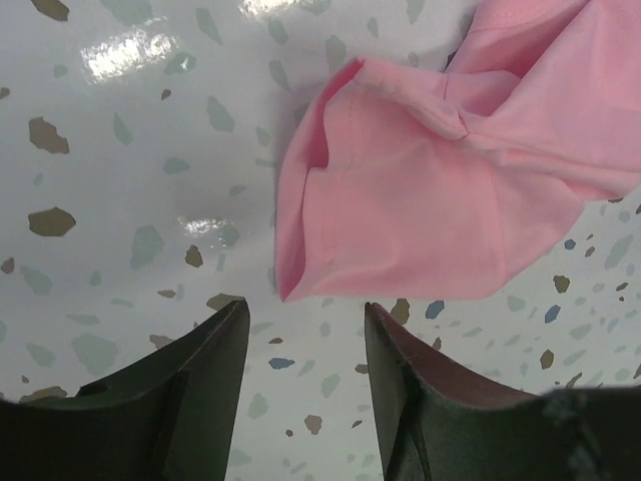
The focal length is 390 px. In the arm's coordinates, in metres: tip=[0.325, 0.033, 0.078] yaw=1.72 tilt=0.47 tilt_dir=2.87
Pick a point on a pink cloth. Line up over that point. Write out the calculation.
Pink cloth: at (428, 182)
Where the gripper would land: (284, 239)
Error right in the picture ≈ 0.080 m
Error up in the picture ≈ 0.026 m
Picture right, in the arm's axes = (cos(yaw), sin(yaw)) = (cos(1.72), sin(1.72)) = (-0.149, 0.989)
Picture up, in the arm's axes = (-sin(yaw), cos(yaw)) = (-0.989, -0.149)
Move = error right · picture right + error up · picture up = 0.080 · (-0.149, 0.989) + 0.026 · (-0.989, -0.149) = (-0.038, 0.075) m
Goal = tip + move = (0.325, 0.033) + (-0.038, 0.075) = (0.287, 0.108) m
Distance to move = √((-0.038)² + 0.075²) = 0.084 m
Lined up before the move (within 0.02 m)? 0.084 ≥ 0.02, so no
